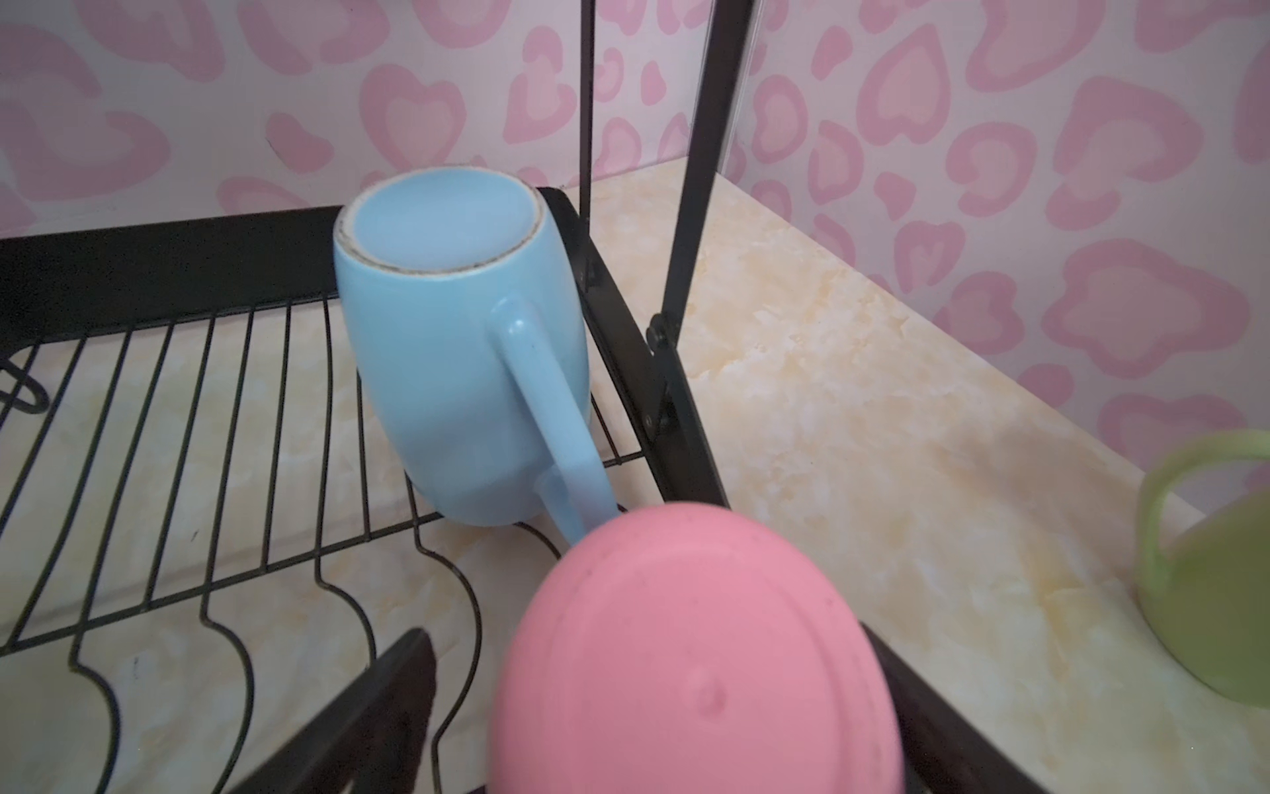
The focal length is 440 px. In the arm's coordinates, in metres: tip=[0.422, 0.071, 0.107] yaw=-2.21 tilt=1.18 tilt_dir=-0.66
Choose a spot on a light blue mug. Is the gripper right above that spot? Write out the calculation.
Light blue mug: pixel (452, 263)
Where the gripper would land: (633, 652)
Gap right in the picture ~ -0.050 m
Gap up in the picture ~ 0.076 m
Picture right, in the arm's axes = (cos(yaw), sin(yaw)) = (cos(-2.21), sin(-2.21)) = (-0.597, -0.803)
Picture up, in the arm's axes = (-sin(yaw), cos(yaw)) = (0.803, -0.597)
Move = gap right * picture right + gap up * picture up = -0.050 * (-0.597, -0.803) + 0.076 * (0.803, -0.597) = (0.091, -0.005) m
Target = tip + move = (0.422, 0.071) + (0.091, -0.005) = (0.513, 0.066) m
Length of the move = sqrt(0.091**2 + (-0.005)**2) = 0.091 m
Lined up (within 0.02 m)? 0.091 >= 0.02, so no
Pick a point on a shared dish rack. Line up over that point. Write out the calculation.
Shared dish rack: pixel (205, 481)
Where the gripper would land: (633, 652)
Gap right in the picture ~ -0.179 m
Gap up in the picture ~ 0.074 m
Picture right, in the arm's axes = (cos(yaw), sin(yaw)) = (cos(-2.21), sin(-2.21)) = (-0.597, -0.803)
Picture up, in the arm's axes = (-sin(yaw), cos(yaw)) = (0.803, -0.597)
Move = gap right * picture right + gap up * picture up = -0.179 * (-0.597, -0.803) + 0.074 * (0.803, -0.597) = (0.166, 0.100) m
Target = tip + move = (0.422, 0.071) + (0.166, 0.100) = (0.588, 0.171) m
Length of the move = sqrt(0.166**2 + 0.100**2) = 0.194 m
Already lined up (within 0.02 m)? 0.194 >= 0.02, so no
